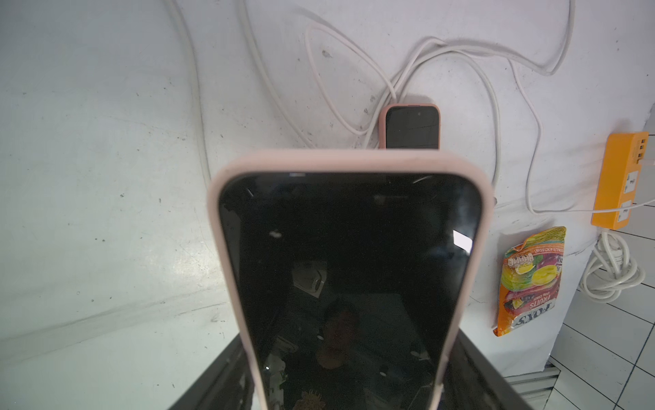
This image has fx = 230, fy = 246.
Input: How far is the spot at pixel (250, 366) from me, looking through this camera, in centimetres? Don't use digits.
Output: Eight centimetres
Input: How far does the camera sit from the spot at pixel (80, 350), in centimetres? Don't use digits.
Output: Nineteen centimetres
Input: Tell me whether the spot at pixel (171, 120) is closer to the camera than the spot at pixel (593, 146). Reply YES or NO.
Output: YES
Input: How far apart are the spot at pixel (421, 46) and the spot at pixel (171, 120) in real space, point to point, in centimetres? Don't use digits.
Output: Twenty-four centimetres
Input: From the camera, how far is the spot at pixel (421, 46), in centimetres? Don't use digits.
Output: Twenty-three centimetres
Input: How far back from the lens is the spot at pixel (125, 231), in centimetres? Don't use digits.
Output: Eighteen centimetres
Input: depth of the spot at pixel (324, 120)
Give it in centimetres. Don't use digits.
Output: Twenty-two centimetres
